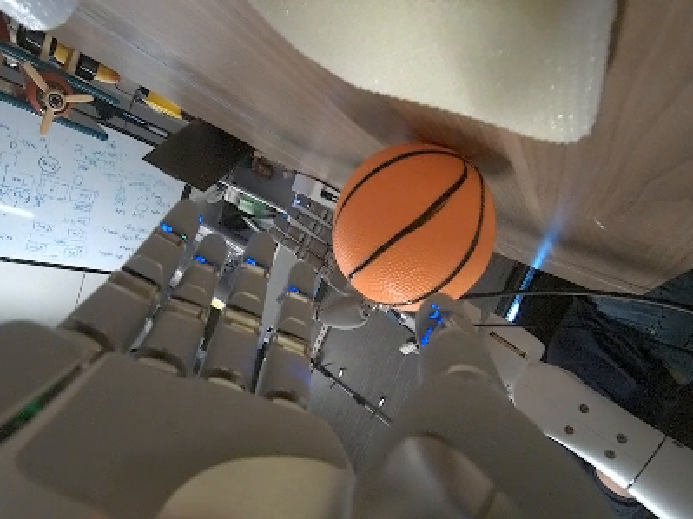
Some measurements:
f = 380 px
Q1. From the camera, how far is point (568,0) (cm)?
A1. 9.5 centimeters

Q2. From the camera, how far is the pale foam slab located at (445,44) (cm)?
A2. 12.0 centimeters

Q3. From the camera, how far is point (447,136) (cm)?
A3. 26.3 centimeters

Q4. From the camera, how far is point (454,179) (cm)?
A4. 26.1 centimeters

